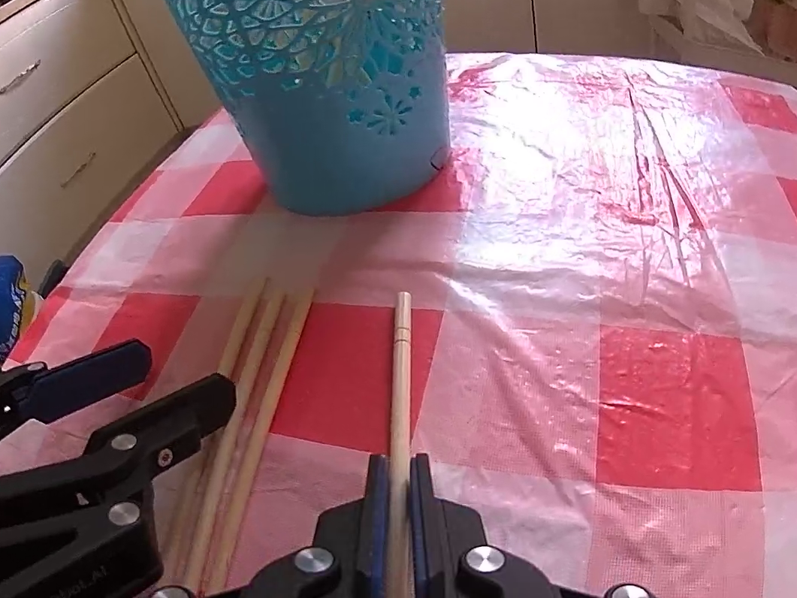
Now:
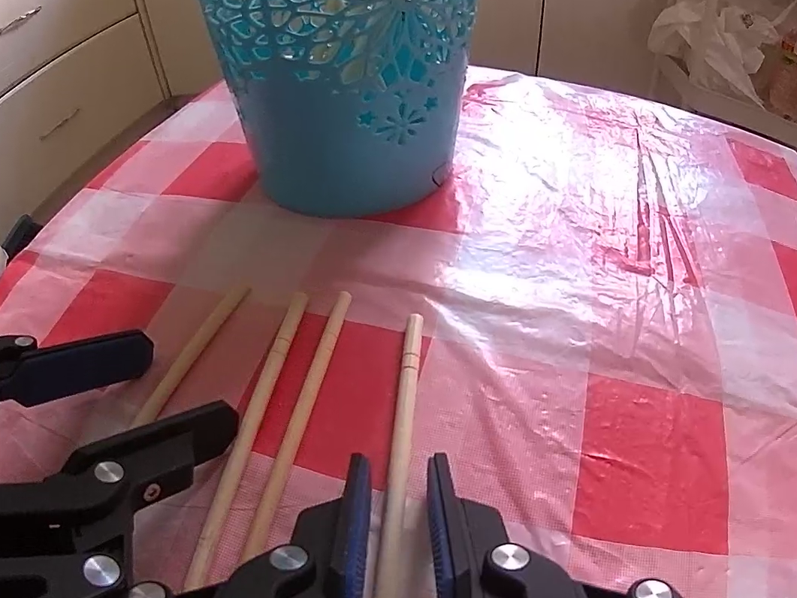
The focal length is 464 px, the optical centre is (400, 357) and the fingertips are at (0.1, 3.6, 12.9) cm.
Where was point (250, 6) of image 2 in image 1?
[227, 30]
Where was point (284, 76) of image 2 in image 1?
[271, 89]
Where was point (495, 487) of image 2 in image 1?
[515, 443]
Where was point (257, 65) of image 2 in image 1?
[244, 83]
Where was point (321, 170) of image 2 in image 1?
[324, 171]
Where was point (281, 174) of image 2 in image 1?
[286, 181]
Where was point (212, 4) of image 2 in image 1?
[194, 34]
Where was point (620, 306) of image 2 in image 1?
[626, 258]
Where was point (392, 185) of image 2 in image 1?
[393, 175]
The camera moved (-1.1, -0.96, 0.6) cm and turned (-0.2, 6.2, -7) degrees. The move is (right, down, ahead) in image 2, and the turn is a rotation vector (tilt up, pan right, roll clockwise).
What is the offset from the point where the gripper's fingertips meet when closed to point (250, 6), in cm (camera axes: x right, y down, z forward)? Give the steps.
Match in image 1: (227, 30)
Lens distortion: too large to triangulate
Depth by eye ~ 11.3 cm
Right of the camera ~ -4.9 cm
Down from the camera ~ -11.5 cm
From the fingertips = (right, down, depth) - fingertips = (-4.9, -11.5, 11.3) - (0.1, 3.6, 12.9) = (-5.0, -15.1, -1.6) cm
Would closing now pinch that exact spot? no
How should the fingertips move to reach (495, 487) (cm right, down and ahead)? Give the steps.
Match in image 1: (515, 443)
Lens distortion: small
With the camera's turn undone = (515, 443) rotated by (0.2, -6.2, 7) degrees = (452, 450)
Shift in x = 452 - 495 = -43 px
Pixels from centre = 452 - 400 = 52 px
Depth = (focal length * move right - pixels from centre * move ahead) / shift = (464 * (-1.1) - 52 * 0.6) / (-43) = (-510.4 - 31.2) / (-43) = -541.6 / (-43) = 12.6 cm
Right of the camera ~ 2.7 cm
Down from the camera ~ 3.7 cm
From the fingertips = (right, down, depth) - fingertips = (2.7, 3.7, 12.6) - (0.1, 3.6, 12.9) = (2.6, 0.1, -0.3) cm
Would closing now pinch that exact spot? maybe
